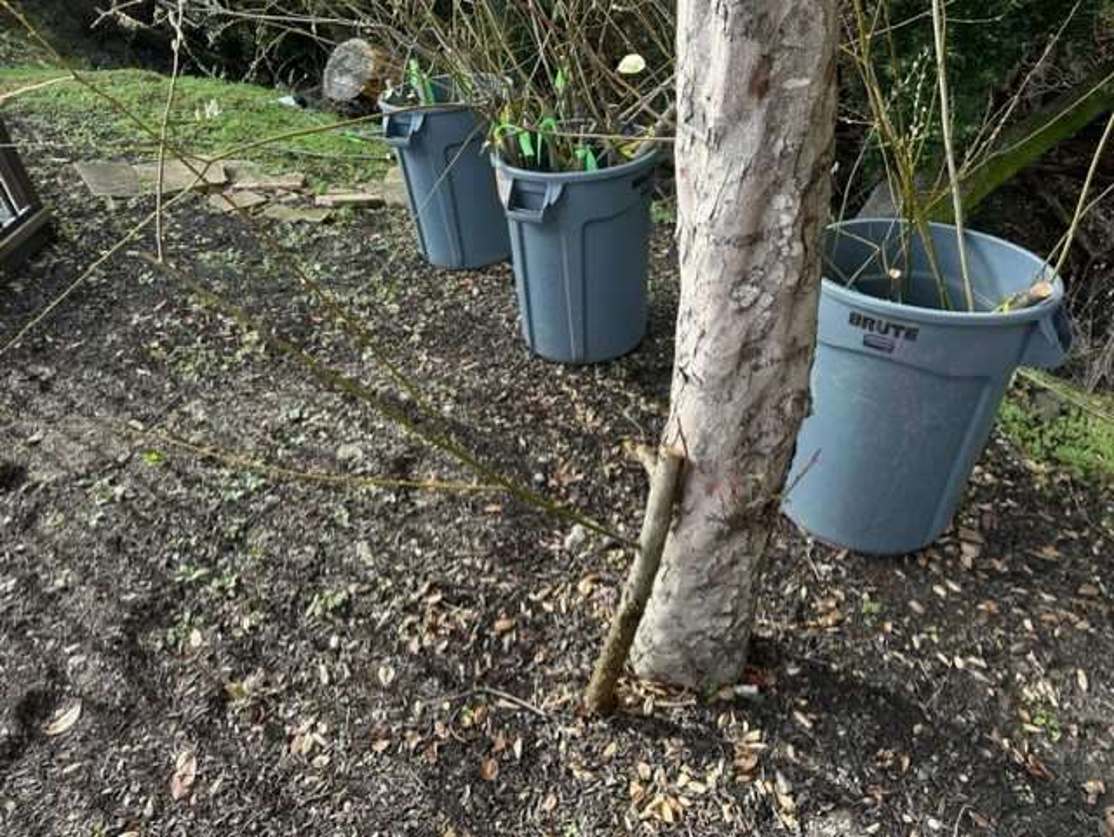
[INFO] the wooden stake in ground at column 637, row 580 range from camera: 1.90 m
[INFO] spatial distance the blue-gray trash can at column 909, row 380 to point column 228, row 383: 2.22 m
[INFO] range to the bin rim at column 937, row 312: 2.08 m
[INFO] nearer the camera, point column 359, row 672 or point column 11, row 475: Point column 359, row 672
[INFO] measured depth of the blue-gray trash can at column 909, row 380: 2.21 m
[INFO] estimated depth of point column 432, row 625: 2.41 m
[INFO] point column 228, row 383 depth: 3.31 m
